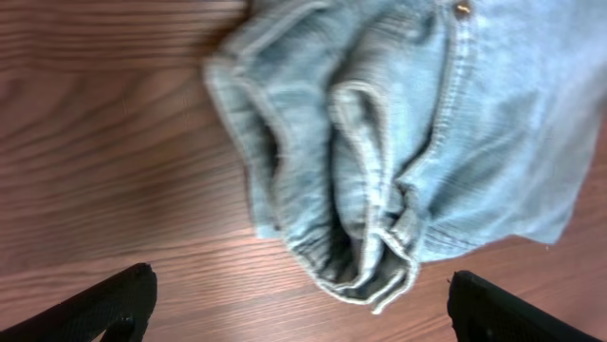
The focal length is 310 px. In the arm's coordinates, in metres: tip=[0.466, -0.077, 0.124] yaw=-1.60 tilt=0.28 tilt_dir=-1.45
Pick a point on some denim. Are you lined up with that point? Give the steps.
Denim: at (374, 189)
Spot straight below the gripper: (250, 146)
Gap right in the image ≈ 0.053 m
Gap up in the image ≈ -0.001 m
Image right, in the arm's axes = (cos(yaw), sin(yaw)) = (cos(-1.60), sin(-1.60)) = (-0.029, -1.000)
Image up, in the arm's axes = (-sin(yaw), cos(yaw)) = (1.000, -0.029)
Move = gap right × image right + gap up × image up = 0.053 × (-0.029, -1.000) + (-0.001) × (1.000, -0.029) = (-0.003, -0.053) m
New position = tip + move = (0.466, -0.077) + (-0.003, -0.053) = (0.463, -0.130) m
Length of the move = √((-0.003)² + (-0.053)²) = 0.053 m
Lined up (within 0.02 m)? 0.053 ≥ 0.02, so no
